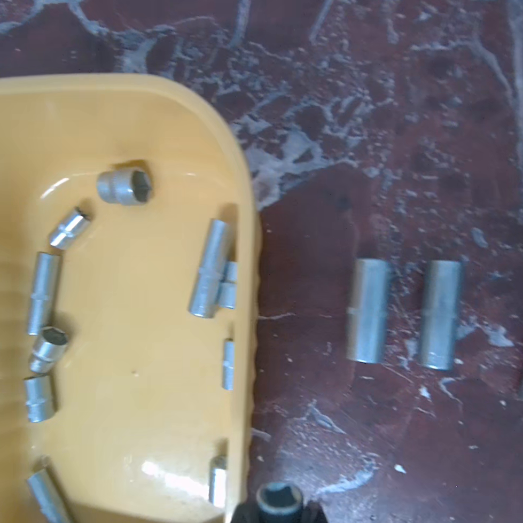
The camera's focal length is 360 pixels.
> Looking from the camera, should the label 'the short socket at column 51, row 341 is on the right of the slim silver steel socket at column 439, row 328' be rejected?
yes
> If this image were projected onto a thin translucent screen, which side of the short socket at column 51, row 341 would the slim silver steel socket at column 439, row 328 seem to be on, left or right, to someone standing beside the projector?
right
